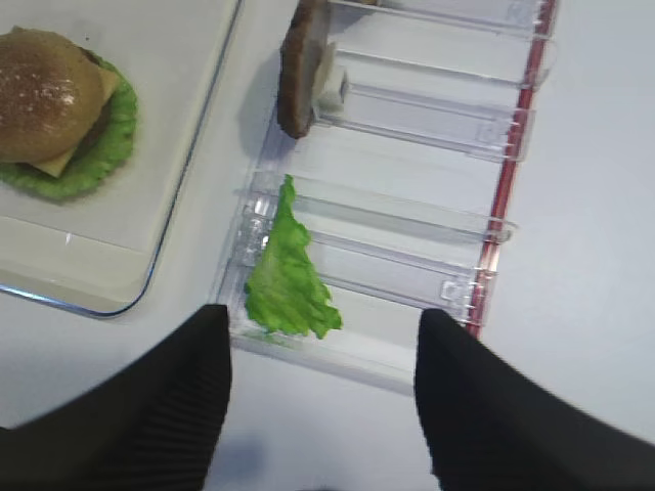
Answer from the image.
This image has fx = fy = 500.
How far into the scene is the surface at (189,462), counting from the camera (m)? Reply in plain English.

The distance from the camera to the surface at (189,462) is 0.091 m.

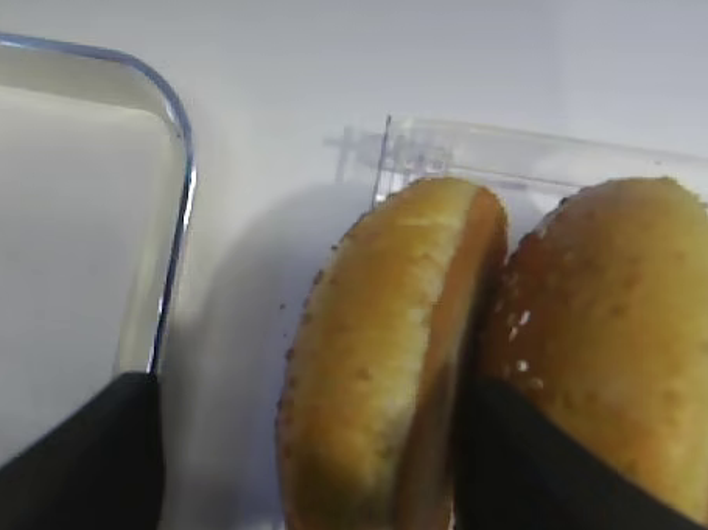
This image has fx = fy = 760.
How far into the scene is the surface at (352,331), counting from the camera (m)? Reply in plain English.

The distance from the camera to the surface at (352,331) is 0.120 m.

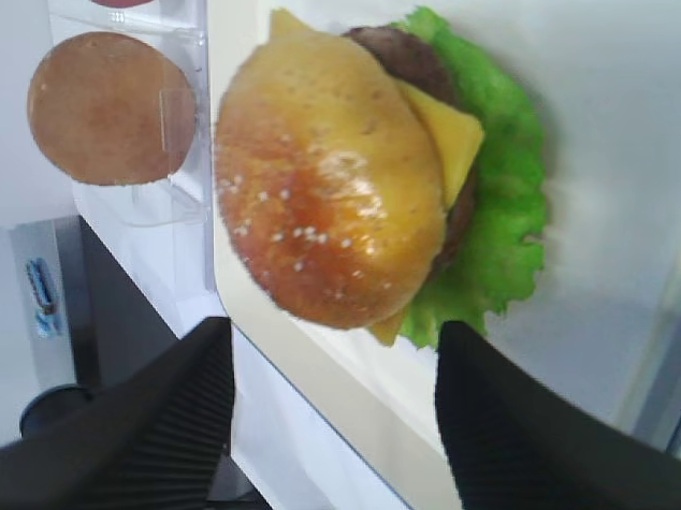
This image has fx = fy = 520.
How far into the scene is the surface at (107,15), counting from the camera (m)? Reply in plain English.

The distance from the camera to the surface at (107,15) is 0.466 m.

